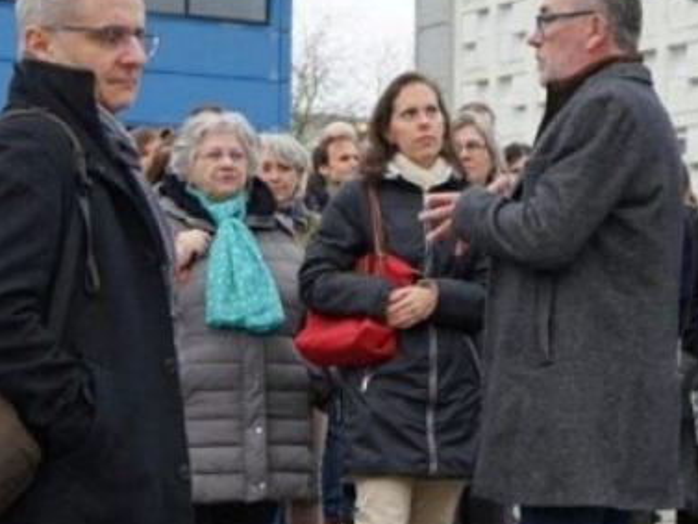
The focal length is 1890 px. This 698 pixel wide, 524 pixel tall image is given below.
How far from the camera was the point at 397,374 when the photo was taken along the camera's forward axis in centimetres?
668

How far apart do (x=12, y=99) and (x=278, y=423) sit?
116 inches

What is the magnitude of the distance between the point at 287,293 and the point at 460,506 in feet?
4.05

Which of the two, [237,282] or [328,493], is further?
[328,493]

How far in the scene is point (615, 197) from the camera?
16.8ft

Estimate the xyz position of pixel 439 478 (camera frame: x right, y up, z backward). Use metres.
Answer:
(0.32, -0.76, -6.67)

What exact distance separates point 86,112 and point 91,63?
0.48 ft

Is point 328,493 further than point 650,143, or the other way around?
point 328,493

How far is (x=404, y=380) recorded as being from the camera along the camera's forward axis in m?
6.67

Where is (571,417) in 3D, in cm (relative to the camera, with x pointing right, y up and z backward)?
(60, -42, -511)

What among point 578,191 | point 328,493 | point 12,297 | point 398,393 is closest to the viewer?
point 12,297

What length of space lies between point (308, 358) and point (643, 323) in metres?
1.89

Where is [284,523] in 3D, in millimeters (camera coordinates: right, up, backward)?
(-336, -1358, -9897)

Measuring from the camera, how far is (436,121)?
6.91 m

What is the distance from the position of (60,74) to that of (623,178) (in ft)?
5.48

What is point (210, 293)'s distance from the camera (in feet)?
22.8

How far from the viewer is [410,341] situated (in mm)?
6709

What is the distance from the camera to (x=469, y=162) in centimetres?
822

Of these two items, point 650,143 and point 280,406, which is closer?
point 650,143

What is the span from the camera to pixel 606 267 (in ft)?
17.0

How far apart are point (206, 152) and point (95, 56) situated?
2.91 metres

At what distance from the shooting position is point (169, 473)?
421cm

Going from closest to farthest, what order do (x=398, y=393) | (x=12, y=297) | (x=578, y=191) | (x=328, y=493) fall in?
(x=12, y=297)
(x=578, y=191)
(x=398, y=393)
(x=328, y=493)
